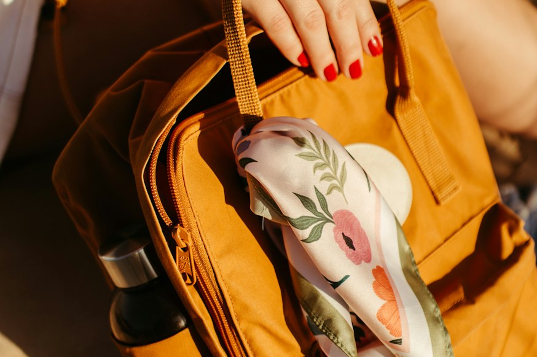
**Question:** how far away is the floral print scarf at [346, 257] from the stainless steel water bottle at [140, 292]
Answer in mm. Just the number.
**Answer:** 141

